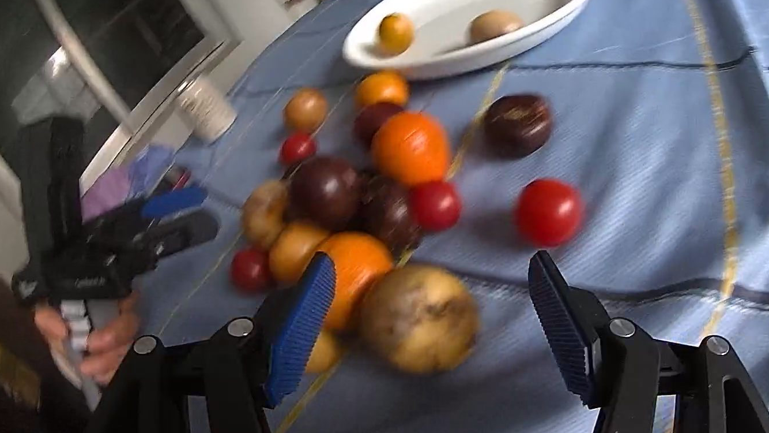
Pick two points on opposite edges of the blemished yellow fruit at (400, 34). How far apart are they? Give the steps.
Actual size: about 3.6 cm
Endpoints: (377, 34), (414, 34)
Size in pixels = 414 - 377 = 37 px
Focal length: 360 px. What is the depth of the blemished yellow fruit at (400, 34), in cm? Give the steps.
Depth = focal length * actual size / size in pixels = 360 * 3.6 / 37 = 35.0 cm
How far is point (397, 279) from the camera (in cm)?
13.0
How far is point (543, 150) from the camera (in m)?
0.196
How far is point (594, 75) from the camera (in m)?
0.221
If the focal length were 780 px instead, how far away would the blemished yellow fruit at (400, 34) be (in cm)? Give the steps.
Depth = focal length * actual size / size in pixels = 780 * 3.6 / 37 = 75.9 cm
